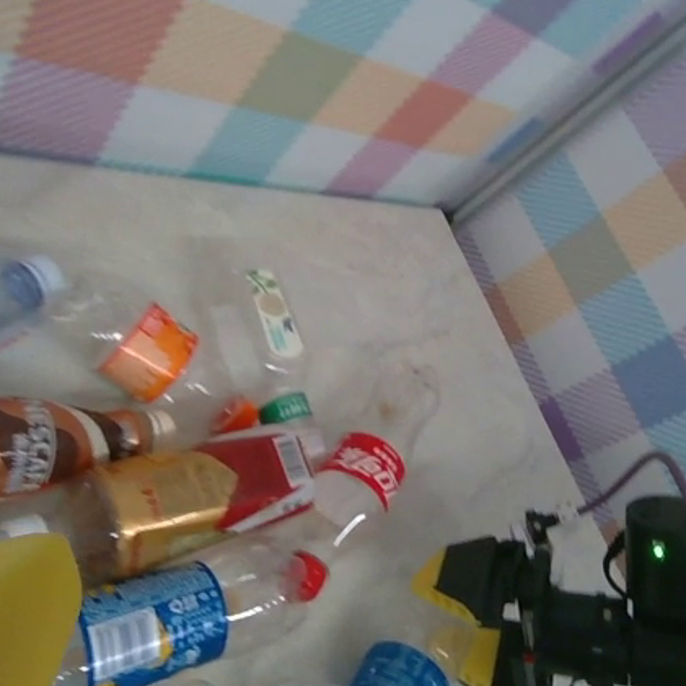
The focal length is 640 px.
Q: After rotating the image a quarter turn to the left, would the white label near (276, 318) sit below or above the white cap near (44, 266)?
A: above
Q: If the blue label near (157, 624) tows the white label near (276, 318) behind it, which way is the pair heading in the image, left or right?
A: left
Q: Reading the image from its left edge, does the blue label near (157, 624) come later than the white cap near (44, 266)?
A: yes
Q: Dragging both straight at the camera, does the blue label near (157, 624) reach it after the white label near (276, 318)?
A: no
